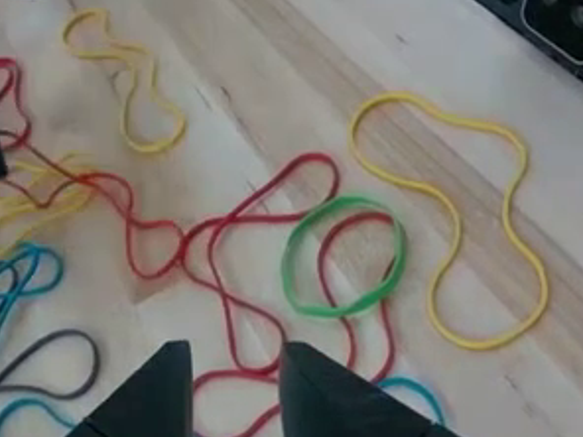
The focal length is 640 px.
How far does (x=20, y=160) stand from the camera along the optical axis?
35.9 centimetres

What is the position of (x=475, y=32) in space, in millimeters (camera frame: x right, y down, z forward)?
(90, -93, 348)

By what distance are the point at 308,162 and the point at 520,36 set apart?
0.121 metres

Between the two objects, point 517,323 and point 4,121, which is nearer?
point 517,323

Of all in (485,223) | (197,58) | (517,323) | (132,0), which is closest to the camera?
(517,323)

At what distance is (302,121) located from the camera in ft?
1.104

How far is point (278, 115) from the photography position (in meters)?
0.342

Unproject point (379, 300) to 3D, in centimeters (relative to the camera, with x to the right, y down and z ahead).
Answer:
(3.5, 3.4, 27.6)

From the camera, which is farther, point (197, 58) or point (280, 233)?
point (197, 58)

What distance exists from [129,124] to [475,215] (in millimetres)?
190

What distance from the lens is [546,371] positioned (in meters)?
0.251

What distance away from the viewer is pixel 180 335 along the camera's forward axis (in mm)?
282

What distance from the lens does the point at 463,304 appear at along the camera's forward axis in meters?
0.270

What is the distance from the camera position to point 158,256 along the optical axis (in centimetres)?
30.6

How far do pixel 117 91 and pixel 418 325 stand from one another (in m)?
0.222

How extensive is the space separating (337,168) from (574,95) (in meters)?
0.108

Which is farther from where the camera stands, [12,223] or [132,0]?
[132,0]

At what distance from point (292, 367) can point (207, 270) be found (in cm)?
20.5

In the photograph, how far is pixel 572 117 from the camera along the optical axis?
0.310 metres

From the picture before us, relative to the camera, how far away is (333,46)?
1.185 ft

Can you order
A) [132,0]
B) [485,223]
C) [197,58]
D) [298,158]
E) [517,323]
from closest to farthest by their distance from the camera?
1. [517,323]
2. [485,223]
3. [298,158]
4. [197,58]
5. [132,0]

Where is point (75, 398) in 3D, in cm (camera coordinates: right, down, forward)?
(-9.7, 8.1, 27.2)

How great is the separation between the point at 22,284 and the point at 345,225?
162 mm
